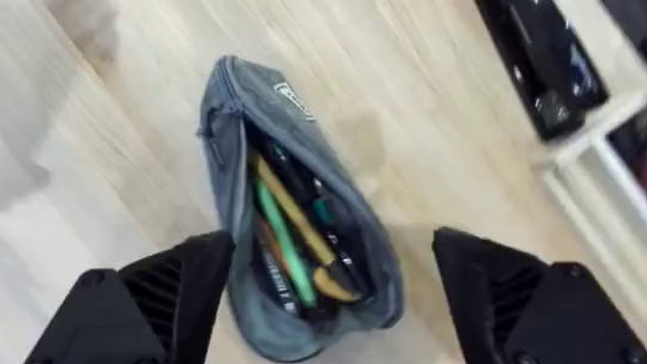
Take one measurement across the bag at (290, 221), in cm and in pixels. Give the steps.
Actual size ≈ 22.3 cm
Opposite edges: (227, 57), (336, 339)
Size in the image = √((336 − 227)² + (339 − 57)²) = 302 px
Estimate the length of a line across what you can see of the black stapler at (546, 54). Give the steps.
Actual size ≈ 6.2 cm
Opposite edges: (510, 73), (577, 39)
Size in the image = √((577 − 510)² + (73 − 39)²) = 75 px
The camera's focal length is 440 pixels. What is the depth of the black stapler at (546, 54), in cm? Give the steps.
Distance from the camera = focal length × actual size / size in the image = 440 × 6.2 / 75 = 36.4 cm
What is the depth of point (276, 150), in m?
0.332
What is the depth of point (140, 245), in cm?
36.6
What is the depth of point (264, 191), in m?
0.342
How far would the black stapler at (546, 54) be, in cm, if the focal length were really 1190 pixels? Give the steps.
Distance from the camera = focal length × actual size / size in the image = 1190 × 6.2 / 75 = 98.4 cm
